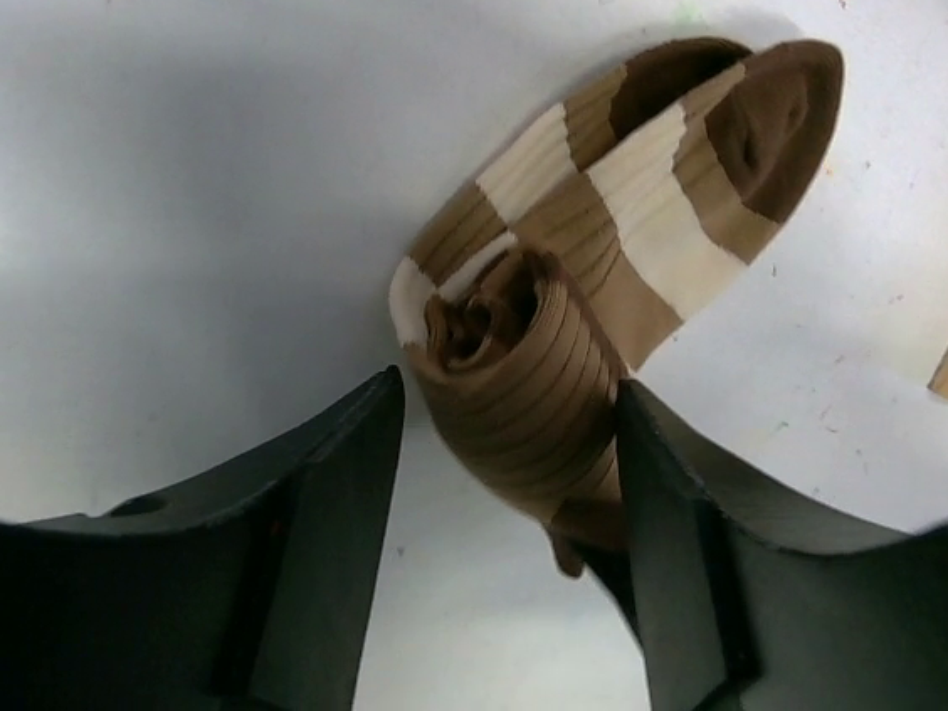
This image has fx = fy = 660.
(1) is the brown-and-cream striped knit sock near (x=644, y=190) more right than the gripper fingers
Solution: yes
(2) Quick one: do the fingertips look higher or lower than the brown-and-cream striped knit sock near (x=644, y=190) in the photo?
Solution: The fingertips are lower in the photo.
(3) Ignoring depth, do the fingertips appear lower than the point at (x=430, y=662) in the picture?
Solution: No.
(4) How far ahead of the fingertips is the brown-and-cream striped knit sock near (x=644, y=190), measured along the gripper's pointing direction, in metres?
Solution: Estimated 0.045 m.
